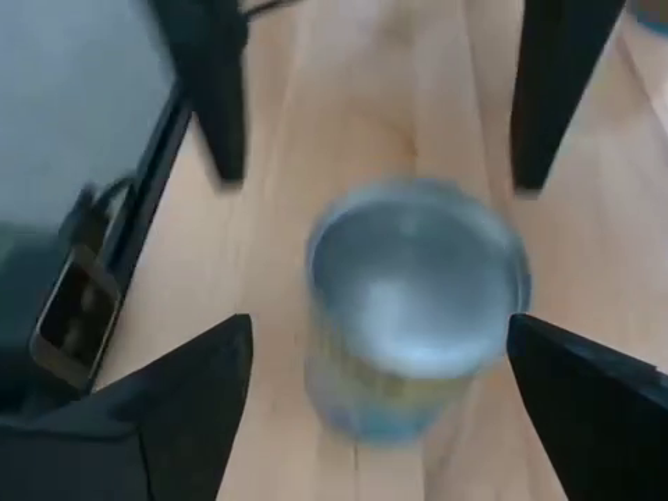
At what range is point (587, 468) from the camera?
7.8cm

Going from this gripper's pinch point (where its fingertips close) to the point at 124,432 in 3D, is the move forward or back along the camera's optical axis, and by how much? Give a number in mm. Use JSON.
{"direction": "back", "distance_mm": 53}

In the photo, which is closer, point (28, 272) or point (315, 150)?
point (28, 272)

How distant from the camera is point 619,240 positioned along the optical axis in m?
0.26

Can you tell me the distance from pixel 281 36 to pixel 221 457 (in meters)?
0.34

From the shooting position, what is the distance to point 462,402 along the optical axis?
207 millimetres

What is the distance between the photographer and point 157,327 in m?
0.22

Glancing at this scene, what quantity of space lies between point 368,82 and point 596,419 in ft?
0.98

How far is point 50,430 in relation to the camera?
0.144ft

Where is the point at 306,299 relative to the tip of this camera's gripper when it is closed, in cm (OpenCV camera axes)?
(-2.7, 0.6, 12.3)

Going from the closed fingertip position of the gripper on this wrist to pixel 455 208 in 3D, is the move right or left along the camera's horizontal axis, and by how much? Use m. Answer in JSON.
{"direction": "right", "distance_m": 0.026}

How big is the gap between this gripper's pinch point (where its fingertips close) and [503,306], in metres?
0.04

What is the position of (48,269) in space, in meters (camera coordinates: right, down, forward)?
(-0.109, 0.007, 0.173)

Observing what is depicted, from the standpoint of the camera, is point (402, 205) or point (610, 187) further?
point (610, 187)

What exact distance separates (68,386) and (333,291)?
127 millimetres

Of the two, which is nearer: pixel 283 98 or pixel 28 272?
pixel 28 272

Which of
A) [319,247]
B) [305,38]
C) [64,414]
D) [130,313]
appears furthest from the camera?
[305,38]

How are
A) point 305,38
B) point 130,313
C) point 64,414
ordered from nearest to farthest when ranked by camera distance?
1. point 64,414
2. point 130,313
3. point 305,38

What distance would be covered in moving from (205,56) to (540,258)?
21.9 cm

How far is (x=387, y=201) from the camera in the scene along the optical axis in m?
0.14

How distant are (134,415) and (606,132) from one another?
35.4 cm

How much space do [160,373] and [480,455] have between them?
0.17 m

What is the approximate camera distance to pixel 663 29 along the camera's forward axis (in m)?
0.39

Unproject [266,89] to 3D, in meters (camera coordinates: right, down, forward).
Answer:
(-0.047, -0.113, 0.321)

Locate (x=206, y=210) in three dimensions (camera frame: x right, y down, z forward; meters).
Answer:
(-0.072, -0.023, 0.260)

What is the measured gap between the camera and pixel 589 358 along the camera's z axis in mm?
78

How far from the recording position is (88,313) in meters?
0.19
